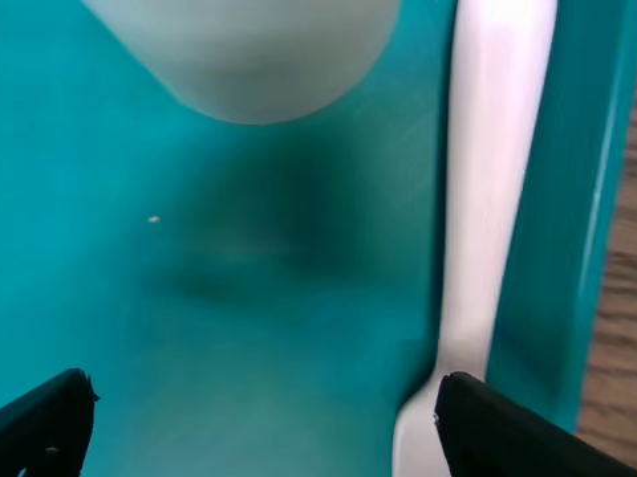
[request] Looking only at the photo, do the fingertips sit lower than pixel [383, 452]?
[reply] No.
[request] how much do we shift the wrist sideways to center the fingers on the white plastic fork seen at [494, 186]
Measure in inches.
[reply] Roughly 2in to the right for the white plastic fork seen at [494, 186].
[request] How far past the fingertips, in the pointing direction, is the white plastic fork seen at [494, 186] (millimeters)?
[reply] 28mm from the fingertips.
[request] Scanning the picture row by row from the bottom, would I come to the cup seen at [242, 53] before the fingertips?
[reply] No.
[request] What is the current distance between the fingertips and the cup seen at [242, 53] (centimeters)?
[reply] It's 9cm.
